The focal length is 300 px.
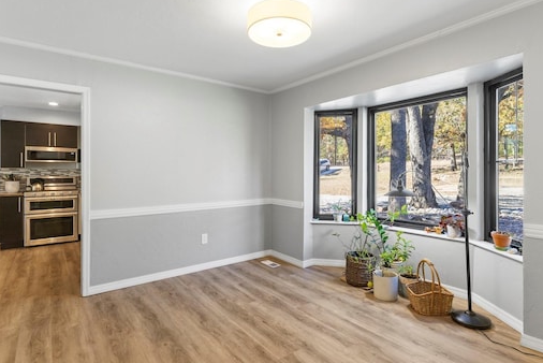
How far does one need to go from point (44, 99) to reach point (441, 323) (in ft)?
19.8

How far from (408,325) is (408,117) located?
234 cm

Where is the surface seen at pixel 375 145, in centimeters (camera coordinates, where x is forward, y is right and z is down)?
(396, 137, -48)

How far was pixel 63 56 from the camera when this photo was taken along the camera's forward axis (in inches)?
117

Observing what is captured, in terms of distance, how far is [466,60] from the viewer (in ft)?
8.05

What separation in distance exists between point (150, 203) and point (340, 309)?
7.74 ft

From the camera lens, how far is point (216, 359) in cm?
206

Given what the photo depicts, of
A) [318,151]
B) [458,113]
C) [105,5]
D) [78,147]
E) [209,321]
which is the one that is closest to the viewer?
[105,5]

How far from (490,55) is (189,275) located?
146 inches

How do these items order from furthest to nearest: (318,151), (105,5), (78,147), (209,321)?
(78,147), (318,151), (209,321), (105,5)

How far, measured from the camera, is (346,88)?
3440 mm

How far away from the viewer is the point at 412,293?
2.71 meters

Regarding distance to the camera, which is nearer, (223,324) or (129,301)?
(223,324)

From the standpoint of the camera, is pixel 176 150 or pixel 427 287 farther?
pixel 176 150

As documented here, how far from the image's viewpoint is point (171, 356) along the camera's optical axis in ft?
6.90

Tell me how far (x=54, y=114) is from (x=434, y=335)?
6683mm

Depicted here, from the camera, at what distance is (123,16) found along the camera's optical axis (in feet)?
7.64

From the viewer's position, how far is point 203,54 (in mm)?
3062

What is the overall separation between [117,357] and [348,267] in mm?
2336

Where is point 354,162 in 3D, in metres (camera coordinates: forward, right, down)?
(4.05, 1.13, -0.25)

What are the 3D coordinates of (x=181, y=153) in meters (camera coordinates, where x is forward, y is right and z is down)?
(3.71, -1.11, -0.35)

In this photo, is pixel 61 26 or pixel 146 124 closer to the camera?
pixel 61 26

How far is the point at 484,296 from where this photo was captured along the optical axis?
108 inches
